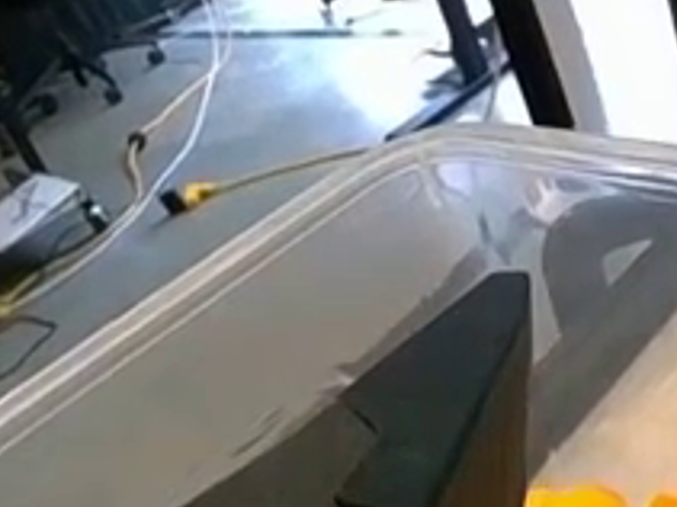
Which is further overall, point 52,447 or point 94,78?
point 94,78

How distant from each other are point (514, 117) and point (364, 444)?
2638mm

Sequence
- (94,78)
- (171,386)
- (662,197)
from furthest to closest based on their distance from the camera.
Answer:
(94,78), (171,386), (662,197)

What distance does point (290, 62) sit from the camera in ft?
12.637

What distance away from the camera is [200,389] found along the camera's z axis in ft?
0.920

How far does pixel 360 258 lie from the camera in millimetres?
301

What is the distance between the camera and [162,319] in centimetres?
27.1

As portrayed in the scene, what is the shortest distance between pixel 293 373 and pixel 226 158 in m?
3.013

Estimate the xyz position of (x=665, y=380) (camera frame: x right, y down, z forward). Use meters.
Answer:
(0.127, 0.050, 0.395)

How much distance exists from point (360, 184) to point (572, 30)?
6.272ft

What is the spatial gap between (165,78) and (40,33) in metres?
0.497

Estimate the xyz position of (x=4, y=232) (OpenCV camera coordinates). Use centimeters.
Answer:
(-89.7, -6.8, 308.1)

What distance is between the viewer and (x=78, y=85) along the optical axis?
14.945 feet

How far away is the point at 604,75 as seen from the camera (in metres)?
2.629

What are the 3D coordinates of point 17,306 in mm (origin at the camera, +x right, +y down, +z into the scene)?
(-810, 127, 2913)

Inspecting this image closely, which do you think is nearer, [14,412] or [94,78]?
[14,412]

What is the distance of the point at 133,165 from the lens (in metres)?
3.520

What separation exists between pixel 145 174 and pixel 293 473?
338.7cm

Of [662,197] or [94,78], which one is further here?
[94,78]

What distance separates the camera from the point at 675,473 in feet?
1.162

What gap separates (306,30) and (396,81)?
0.964 metres

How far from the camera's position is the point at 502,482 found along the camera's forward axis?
8.6cm

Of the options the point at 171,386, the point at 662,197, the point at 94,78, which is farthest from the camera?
the point at 94,78
